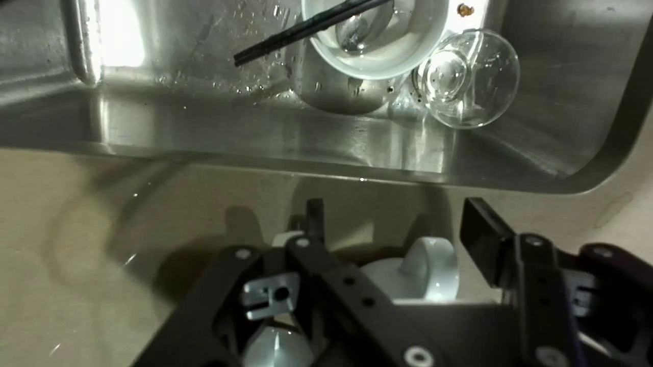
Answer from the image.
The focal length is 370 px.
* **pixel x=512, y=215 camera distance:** 20.9 centimeters
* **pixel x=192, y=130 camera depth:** 27.3 centimeters
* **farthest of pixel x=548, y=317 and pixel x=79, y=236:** Pixel x=79, y=236
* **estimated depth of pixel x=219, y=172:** 19.6 centimeters
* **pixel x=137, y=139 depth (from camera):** 24.2 centimeters
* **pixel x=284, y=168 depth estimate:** 19.9 centimeters
